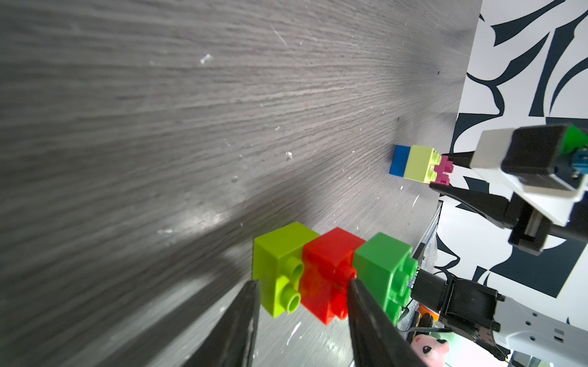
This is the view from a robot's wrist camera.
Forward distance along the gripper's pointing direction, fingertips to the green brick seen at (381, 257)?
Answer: approx. 0.3 inches
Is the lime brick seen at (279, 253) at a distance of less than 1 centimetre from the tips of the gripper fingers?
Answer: no
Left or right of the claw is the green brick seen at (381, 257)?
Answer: right
